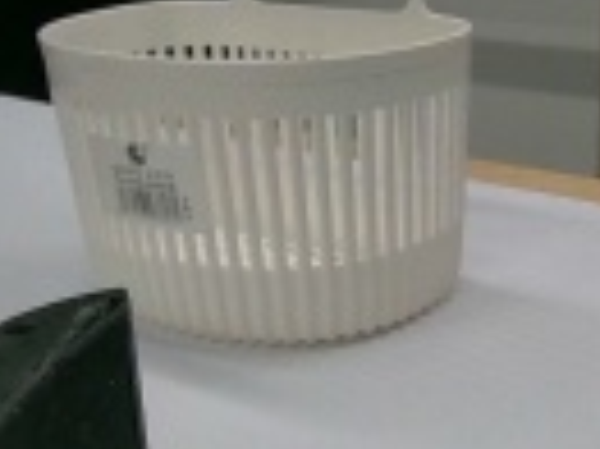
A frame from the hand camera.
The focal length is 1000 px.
Tell me if the point at (222, 359) is beyond 18 cm from the camera. yes
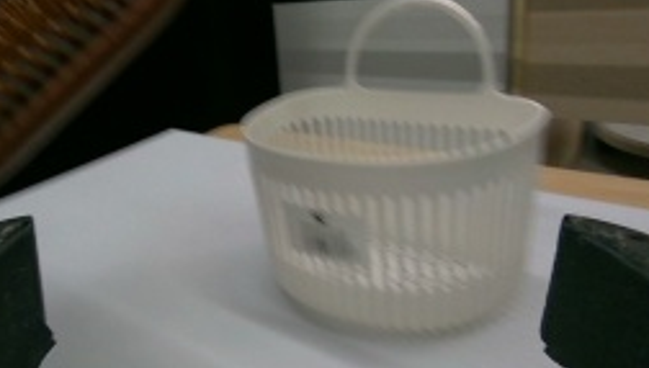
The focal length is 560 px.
Tell me if the point at (106, 57) is beyond 11 cm from the camera. yes
